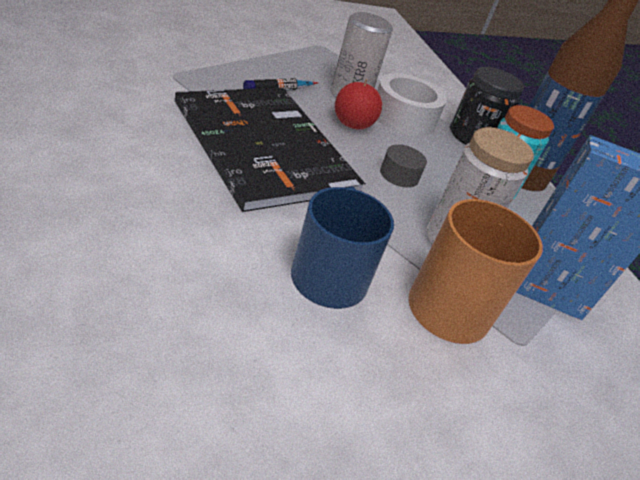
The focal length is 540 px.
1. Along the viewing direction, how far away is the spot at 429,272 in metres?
0.505
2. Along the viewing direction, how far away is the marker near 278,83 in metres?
0.802
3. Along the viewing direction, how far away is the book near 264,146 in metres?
0.670
